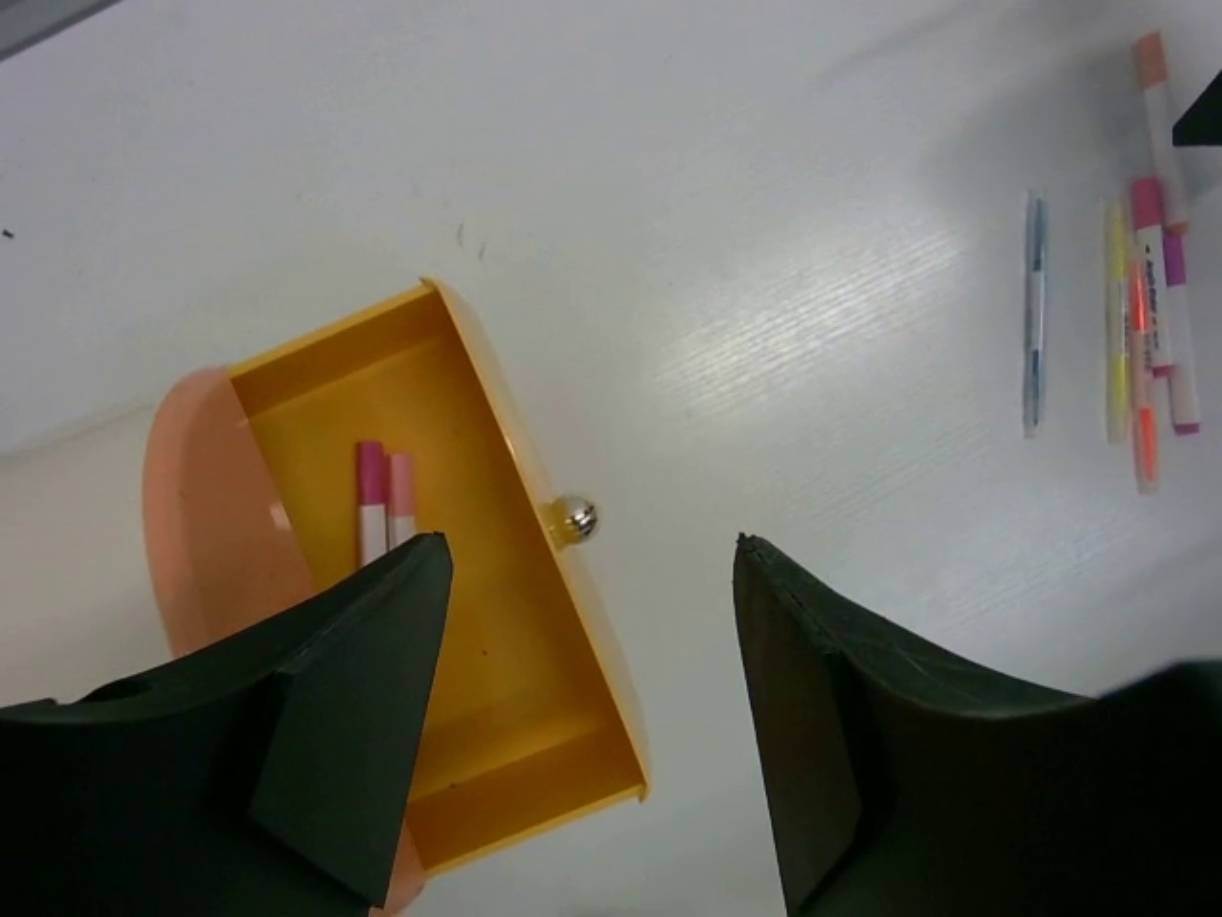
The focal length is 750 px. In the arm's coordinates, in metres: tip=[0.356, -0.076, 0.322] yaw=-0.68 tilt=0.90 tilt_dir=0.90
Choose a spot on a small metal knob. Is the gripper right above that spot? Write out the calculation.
Small metal knob: pixel (575, 514)
Spot straight below the gripper: (609, 505)
Offset right in the picture ≈ -0.012 m
Offset up in the picture ≈ 0.001 m
Picture right, in the arm's axes = (cos(yaw), sin(yaw)) = (cos(-0.68), sin(-0.68)) = (0.778, -0.629)
Picture up, in the arm's axes = (-sin(yaw), cos(yaw)) = (0.629, 0.778)
Move = offset right · picture right + offset up · picture up = -0.012 · (0.778, -0.629) + 0.001 · (0.629, 0.778) = (-0.009, 0.008) m
Goal = tip + move = (0.356, -0.076) + (-0.009, 0.008) = (0.347, -0.068) m
Length of the move = √((-0.009)² + 0.008²) = 0.012 m
Lined up (within 0.02 m)? 0.012 < 0.02, so yes
